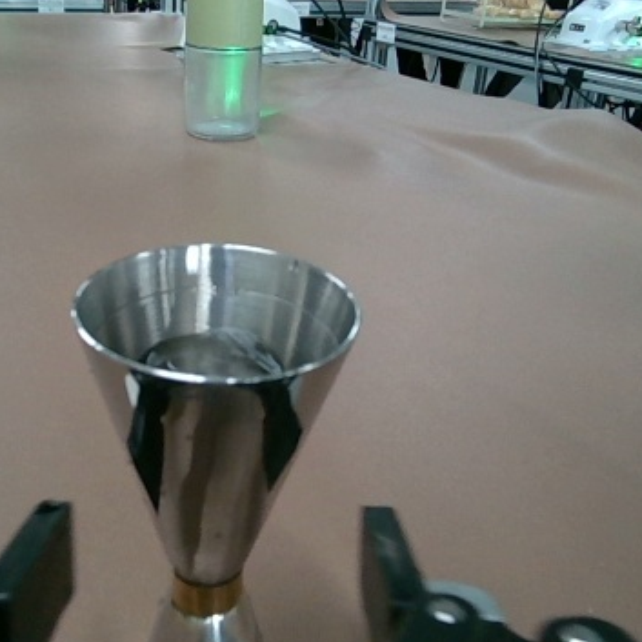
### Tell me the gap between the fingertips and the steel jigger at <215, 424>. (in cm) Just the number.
7

